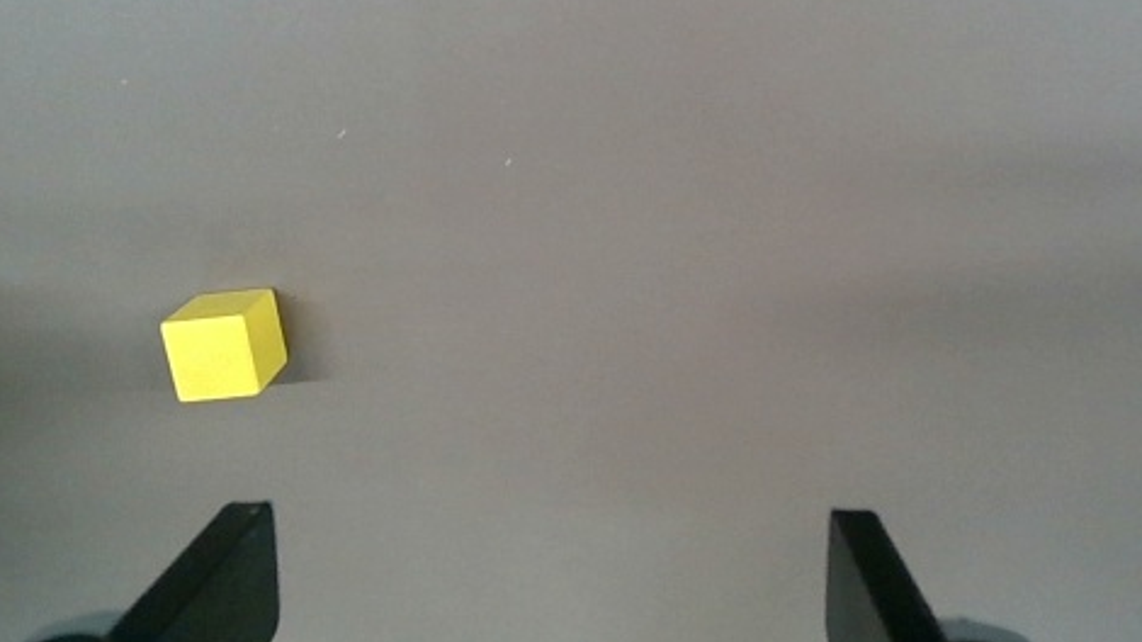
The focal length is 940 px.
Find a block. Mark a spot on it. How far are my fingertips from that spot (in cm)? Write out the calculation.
Where the fingertips would meet: pixel (561, 533), depth ≈ 16.4 cm
Block: pixel (224, 348), depth ≈ 53.2 cm
Ahead = object depth - fingertip depth = 53.2 - 16.4 = 36.8 cm
Right of the fingertips ≈ -21.6 cm
Down from the fingertips ≈ 3.0 cm
Total distance = √(ahead² + right² + down²) = √(36.8² + (-21.6)² + 3.0²) = 42.8 cm
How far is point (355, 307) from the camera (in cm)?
57.8
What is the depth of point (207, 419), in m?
0.599
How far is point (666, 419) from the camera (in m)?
0.592
